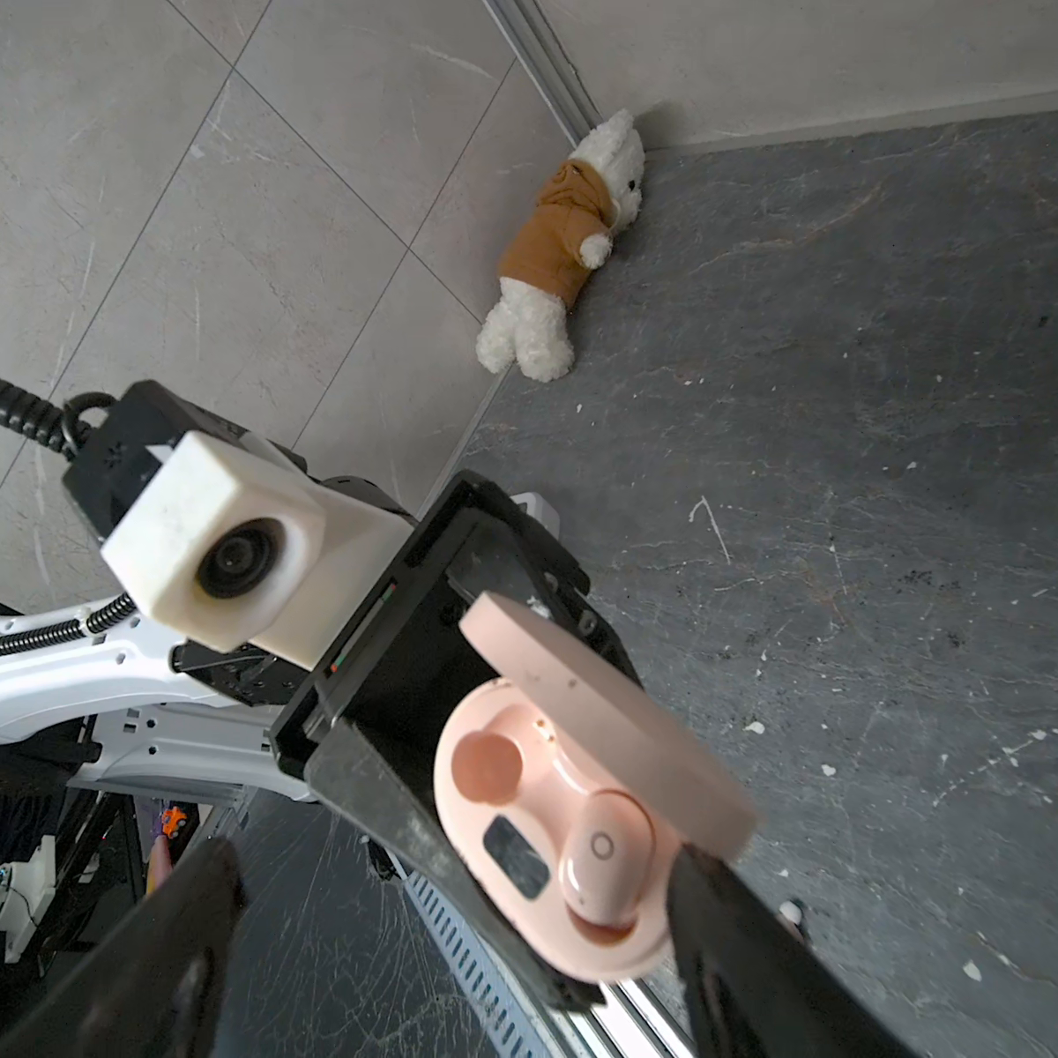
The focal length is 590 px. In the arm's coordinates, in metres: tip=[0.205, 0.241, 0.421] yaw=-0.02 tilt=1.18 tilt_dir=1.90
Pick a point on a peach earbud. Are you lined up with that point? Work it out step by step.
Peach earbud: at (608, 846)
Where the gripper would land if lowered vertically: (551, 883)
Offset right in the image: about 0.013 m
Offset up in the image: about 0.004 m
Image right, in the arm's axes = (cos(yaw), sin(yaw)) = (cos(-0.02), sin(-0.02)) = (1.000, -0.020)
Image up, in the arm's axes = (-sin(yaw), cos(yaw)) = (0.020, 1.000)
Move = offset right * image right + offset up * image up = 0.013 * (1.000, -0.020) + 0.004 * (0.020, 1.000) = (0.013, 0.004) m
Goal = tip + move = (0.205, 0.241) + (0.013, 0.004) = (0.218, 0.245) m
Distance to move = sqrt(0.013^2 + 0.004^2) = 0.014 m
Lined up (within 0.02 m)? 0.014 < 0.02, so yes
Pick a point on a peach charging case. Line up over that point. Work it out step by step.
Peach charging case: at (520, 729)
Where the gripper would land if lowered vertically: (551, 883)
Offset right in the image: about -0.006 m
Offset up in the image: about 0.029 m
Image right, in the arm's axes = (cos(yaw), sin(yaw)) = (cos(-0.02), sin(-0.02)) = (1.000, -0.020)
Image up, in the arm's axes = (-sin(yaw), cos(yaw)) = (0.020, 1.000)
Move = offset right * image right + offset up * image up = -0.006 * (1.000, -0.020) + 0.029 * (0.020, 1.000) = (-0.005, 0.029) m
Goal = tip + move = (0.205, 0.241) + (-0.005, 0.029) = (0.200, 0.270) m
Distance to move = sqrt((-0.005)^2 + 0.029^2) = 0.029 m
Lined up before the move (within 0.02 m)? 0.029 >= 0.02, so no
